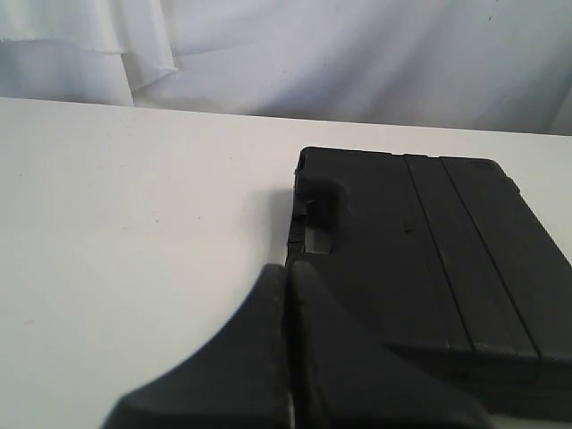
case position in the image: (429, 269)
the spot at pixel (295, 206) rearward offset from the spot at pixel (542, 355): 15.4cm.
